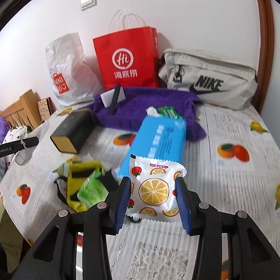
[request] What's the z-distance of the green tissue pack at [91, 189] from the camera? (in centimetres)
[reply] 18
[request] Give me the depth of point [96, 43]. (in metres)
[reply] 0.41
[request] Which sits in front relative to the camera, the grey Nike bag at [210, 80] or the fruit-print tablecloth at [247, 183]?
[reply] fruit-print tablecloth
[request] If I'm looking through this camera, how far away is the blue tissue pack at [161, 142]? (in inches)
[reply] 8
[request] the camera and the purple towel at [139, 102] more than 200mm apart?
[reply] yep
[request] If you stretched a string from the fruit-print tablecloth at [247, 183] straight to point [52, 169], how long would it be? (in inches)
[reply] 18
